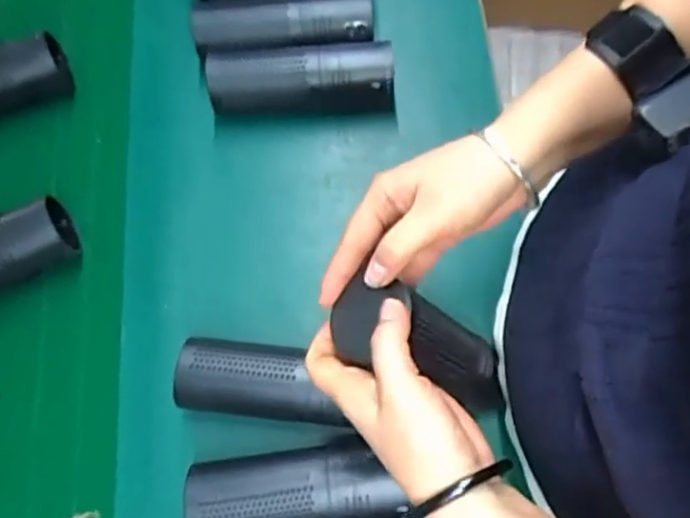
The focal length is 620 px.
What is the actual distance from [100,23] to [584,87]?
19.16 inches

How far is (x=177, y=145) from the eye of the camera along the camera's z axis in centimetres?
58.7

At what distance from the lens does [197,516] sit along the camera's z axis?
439 mm

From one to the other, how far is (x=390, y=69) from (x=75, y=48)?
319 mm

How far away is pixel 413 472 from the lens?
31.4 cm

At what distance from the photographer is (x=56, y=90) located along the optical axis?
59.0 cm

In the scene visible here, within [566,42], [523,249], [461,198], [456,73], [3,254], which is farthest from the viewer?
[566,42]

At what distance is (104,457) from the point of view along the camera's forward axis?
51.4cm

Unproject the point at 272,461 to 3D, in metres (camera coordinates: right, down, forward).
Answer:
(-0.051, 0.142, 0.454)

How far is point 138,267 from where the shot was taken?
1.831ft

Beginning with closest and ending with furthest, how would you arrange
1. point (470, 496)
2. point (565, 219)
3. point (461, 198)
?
point (470, 496) < point (461, 198) < point (565, 219)

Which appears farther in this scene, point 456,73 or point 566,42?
point 566,42

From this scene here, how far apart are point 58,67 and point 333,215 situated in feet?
0.97

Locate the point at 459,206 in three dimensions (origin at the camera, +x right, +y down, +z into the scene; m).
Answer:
(0.063, -0.029, 0.338)

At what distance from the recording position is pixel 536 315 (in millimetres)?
377

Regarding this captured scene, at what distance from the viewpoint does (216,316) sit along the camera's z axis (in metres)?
0.54

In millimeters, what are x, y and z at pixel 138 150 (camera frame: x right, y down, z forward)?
(-192, -102, 592)

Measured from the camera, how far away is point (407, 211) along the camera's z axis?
35.3cm

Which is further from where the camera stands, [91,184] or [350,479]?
[91,184]

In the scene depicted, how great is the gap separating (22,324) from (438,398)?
0.40 metres

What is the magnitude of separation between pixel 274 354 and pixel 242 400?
0.130ft

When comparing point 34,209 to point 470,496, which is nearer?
point 470,496

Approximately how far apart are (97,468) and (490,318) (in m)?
0.36
